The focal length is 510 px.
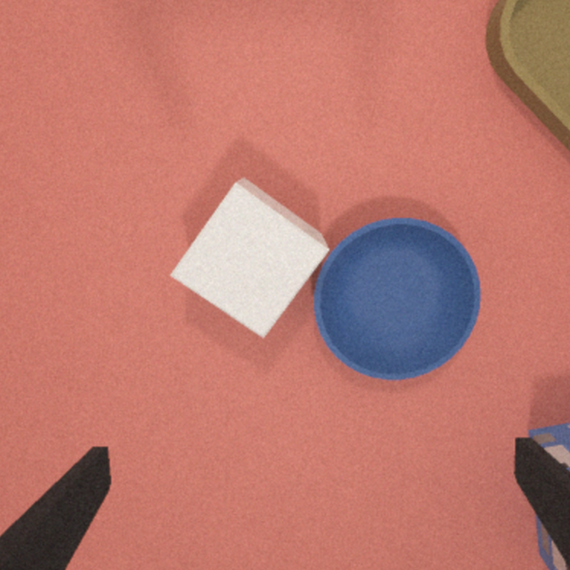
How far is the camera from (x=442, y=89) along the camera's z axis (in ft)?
0.761

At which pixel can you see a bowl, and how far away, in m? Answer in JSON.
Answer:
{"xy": [397, 299], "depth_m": 0.254}

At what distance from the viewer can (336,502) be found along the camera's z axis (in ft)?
0.942

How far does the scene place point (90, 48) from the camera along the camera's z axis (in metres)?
0.228

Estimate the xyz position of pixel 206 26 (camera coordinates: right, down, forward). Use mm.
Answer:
(-35, -117, 225)

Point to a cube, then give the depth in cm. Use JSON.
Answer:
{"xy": [252, 258], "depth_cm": 20.6}

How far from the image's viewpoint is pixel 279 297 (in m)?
0.210

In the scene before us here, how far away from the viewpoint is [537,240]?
250 mm

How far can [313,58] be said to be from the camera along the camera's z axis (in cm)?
22.9

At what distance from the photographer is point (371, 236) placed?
23.8cm

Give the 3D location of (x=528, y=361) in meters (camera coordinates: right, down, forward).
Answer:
(0.129, 0.040, 0.267)

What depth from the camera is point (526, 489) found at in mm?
95

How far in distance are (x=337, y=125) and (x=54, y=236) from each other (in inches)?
5.73
